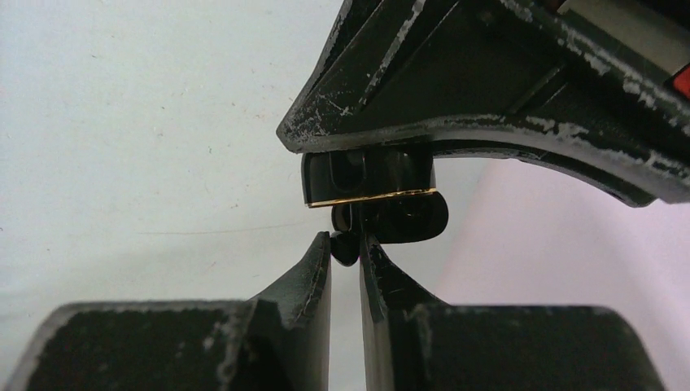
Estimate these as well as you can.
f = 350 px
point column 142, row 56 vs point column 661, row 204 farther ... point column 661, row 204
range point column 672, row 208 to point column 558, row 200 ... 15.4 cm
viewer distance to point column 558, row 200 ... 63.6 cm
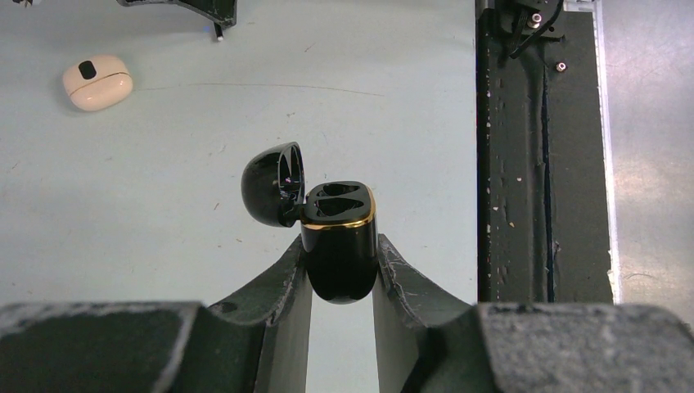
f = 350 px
range point column 359, row 51 to point column 504, row 296 ... 27.3 cm
viewer distance to point column 345, row 111 ... 34.3 cm
